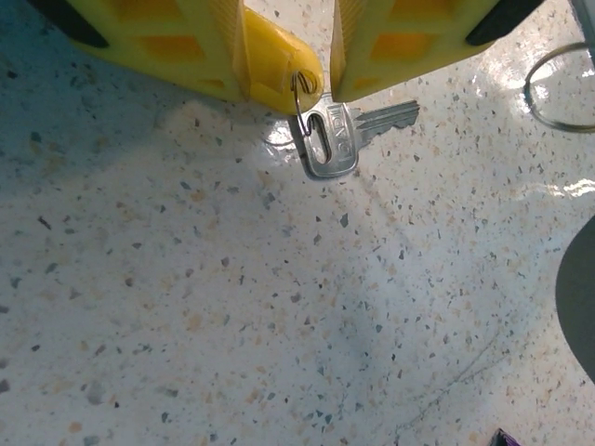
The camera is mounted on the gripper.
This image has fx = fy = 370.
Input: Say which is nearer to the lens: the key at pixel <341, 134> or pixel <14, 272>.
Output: pixel <14, 272>
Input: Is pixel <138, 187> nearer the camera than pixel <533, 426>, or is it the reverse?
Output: pixel <138, 187>
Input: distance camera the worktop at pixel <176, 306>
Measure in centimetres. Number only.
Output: 9
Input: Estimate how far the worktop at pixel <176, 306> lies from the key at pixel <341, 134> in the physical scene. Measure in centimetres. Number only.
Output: 7
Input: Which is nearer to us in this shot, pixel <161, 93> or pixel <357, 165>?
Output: pixel <161, 93>
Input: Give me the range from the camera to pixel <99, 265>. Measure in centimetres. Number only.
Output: 8
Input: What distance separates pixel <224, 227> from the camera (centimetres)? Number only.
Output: 10
